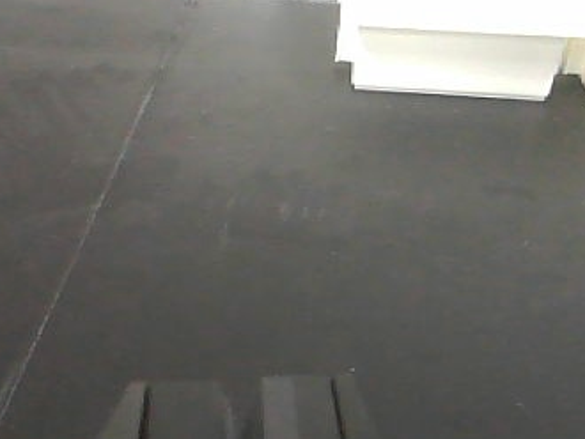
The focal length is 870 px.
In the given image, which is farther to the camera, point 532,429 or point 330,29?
point 330,29

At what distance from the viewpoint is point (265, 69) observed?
2.038 feet

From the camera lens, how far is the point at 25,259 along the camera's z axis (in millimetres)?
405

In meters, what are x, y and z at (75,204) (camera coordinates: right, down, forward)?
(-0.113, -0.008, 0.450)

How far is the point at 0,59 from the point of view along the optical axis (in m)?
0.610

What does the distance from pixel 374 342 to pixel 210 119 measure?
22.8 cm

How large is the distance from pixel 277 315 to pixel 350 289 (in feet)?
0.129

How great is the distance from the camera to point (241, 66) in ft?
2.041

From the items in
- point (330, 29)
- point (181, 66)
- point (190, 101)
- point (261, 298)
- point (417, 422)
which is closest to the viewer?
point (417, 422)

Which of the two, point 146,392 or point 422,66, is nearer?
point 146,392

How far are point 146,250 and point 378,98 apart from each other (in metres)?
0.234

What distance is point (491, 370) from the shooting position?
0.360 m

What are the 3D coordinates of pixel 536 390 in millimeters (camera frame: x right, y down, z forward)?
(96, 67, 352)

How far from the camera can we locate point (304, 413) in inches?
3.95

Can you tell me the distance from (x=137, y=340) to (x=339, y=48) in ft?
1.097

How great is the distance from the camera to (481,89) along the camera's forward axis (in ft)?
1.945

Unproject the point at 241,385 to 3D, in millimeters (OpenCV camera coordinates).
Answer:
(-20, 65, 341)

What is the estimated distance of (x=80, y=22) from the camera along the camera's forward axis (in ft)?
2.234

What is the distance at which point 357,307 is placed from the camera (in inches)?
15.35

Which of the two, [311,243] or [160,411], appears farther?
[311,243]

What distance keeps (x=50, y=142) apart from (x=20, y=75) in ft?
0.357

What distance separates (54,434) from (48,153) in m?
0.223

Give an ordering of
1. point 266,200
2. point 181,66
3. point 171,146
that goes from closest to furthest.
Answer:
point 266,200 → point 171,146 → point 181,66
